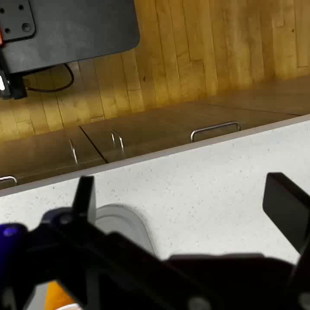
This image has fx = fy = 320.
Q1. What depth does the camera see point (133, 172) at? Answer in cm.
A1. About 45.6 centimeters from the camera.

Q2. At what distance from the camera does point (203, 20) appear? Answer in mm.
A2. The camera is 1414 millimeters from point (203, 20).

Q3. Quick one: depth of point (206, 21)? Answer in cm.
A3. Close to 142.0 centimeters.

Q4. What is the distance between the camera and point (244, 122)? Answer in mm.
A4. Roughly 701 millimeters from the viewpoint.

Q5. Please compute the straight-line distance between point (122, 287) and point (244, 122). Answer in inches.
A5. 25.9 inches

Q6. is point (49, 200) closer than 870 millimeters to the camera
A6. yep

